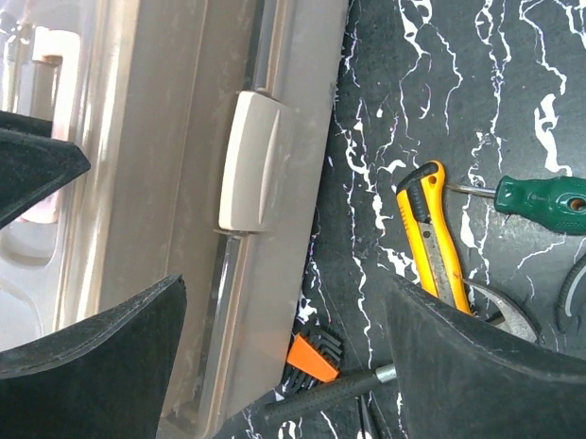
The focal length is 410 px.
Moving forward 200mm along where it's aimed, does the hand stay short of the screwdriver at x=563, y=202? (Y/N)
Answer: N
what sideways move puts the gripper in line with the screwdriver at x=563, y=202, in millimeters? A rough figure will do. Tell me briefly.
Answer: Roughly 172mm to the right for the screwdriver at x=563, y=202.
